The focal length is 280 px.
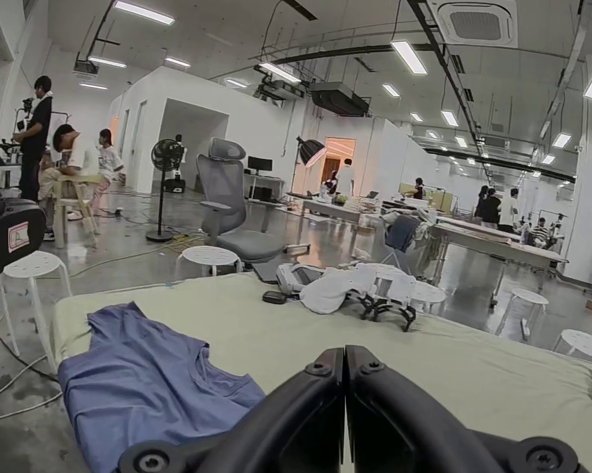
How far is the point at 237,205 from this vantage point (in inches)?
88.29

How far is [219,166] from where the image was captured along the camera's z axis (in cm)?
211.7

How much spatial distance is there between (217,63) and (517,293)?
9385mm

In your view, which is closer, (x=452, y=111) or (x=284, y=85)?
(x=452, y=111)

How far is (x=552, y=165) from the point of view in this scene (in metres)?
4.735

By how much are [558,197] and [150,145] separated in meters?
10.027

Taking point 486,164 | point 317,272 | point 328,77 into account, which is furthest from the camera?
point 328,77

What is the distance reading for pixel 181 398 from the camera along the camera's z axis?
0.461 metres

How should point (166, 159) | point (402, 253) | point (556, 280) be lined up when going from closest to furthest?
point (402, 253), point (166, 159), point (556, 280)

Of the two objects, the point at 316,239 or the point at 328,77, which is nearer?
the point at 316,239

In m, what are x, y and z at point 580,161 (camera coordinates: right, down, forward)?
(5.767, -1.582, 3.397)

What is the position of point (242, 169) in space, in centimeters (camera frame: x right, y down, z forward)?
(-46.6, -56.2, 230.9)

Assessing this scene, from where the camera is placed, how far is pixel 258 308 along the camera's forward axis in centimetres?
93.1

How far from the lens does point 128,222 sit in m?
3.483

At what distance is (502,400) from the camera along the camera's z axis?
49.4 cm

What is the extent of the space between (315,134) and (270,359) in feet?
26.518

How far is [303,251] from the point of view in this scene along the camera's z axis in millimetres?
3569

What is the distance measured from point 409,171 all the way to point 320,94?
3281mm

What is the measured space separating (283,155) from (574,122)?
8112 mm

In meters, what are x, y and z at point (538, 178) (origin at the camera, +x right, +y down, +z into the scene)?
(5.957, -1.458, 4.899)

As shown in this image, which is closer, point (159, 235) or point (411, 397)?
point (411, 397)

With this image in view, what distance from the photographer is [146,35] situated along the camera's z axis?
6091 millimetres

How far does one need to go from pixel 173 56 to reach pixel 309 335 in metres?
9.491
